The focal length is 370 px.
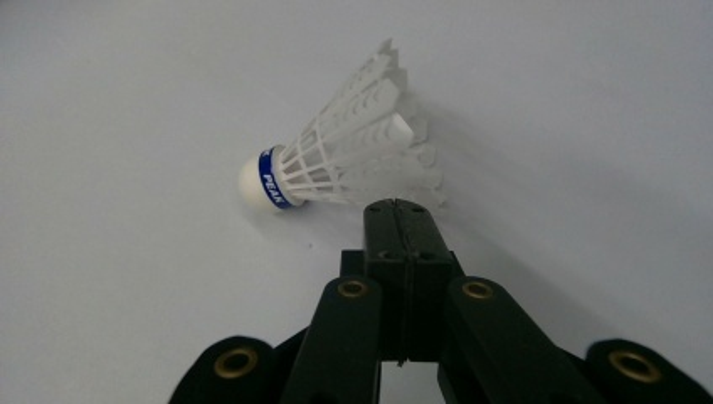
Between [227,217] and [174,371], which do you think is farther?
[227,217]

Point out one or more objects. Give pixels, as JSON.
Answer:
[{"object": "shuttlecock", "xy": [337, 164]}]

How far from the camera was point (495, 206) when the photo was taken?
140mm

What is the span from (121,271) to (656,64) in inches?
9.69

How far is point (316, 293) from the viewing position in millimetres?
138

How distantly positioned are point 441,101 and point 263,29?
11.8cm

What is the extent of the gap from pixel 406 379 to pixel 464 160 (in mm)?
86

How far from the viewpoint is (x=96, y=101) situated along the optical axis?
20.8 centimetres

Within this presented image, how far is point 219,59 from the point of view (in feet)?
0.676

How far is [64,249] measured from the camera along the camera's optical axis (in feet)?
0.551

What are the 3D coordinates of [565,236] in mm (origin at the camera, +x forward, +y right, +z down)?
(130, 75, 12)

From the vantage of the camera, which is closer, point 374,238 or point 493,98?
point 374,238

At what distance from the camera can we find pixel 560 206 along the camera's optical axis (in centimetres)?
13.5

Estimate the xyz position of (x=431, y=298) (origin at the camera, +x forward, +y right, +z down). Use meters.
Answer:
(0.074, 0.015, 0.020)

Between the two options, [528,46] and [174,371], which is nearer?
[174,371]

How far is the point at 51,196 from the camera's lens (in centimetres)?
18.4

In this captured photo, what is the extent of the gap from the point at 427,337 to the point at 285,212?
95 millimetres

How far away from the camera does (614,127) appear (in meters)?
0.145
